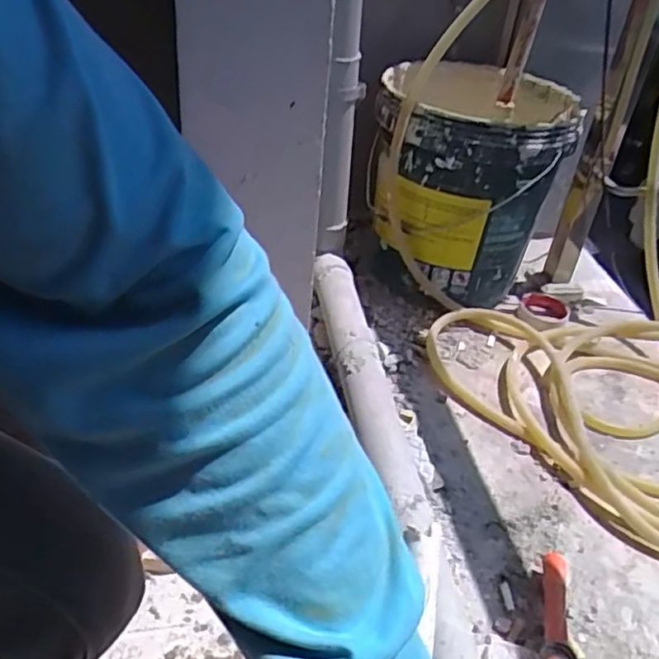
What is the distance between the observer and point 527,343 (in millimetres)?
1000

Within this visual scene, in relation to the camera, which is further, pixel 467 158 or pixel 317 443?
pixel 467 158

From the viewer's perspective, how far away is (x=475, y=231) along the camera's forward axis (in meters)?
0.945

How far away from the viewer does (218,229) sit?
10.03 inches

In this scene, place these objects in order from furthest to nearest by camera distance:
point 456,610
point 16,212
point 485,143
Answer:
point 485,143, point 456,610, point 16,212

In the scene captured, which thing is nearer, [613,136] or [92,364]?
[92,364]

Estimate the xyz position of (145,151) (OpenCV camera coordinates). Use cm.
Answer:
(-6.7, -6.5, 23.4)

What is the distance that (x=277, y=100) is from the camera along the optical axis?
623mm

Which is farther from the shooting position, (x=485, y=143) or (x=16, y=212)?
(x=485, y=143)

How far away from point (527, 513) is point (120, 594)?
1.744 feet

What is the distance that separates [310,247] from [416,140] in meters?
0.285

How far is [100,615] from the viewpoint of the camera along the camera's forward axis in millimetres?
354

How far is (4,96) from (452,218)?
81.3 centimetres

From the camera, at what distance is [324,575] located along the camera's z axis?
0.263 metres

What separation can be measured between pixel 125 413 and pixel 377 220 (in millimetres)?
833

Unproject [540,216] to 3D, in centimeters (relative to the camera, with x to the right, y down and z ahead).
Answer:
(41.6, -22.2, 126.1)

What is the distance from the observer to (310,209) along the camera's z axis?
696mm

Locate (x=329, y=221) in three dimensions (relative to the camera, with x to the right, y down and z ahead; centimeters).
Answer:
(0.1, -16.1, 95.7)

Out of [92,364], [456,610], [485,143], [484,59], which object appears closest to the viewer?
[92,364]

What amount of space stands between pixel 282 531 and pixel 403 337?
75.2 centimetres

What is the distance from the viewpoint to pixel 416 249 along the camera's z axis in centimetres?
101.7

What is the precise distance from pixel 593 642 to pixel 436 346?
1.482 ft

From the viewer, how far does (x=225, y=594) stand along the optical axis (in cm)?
26.6
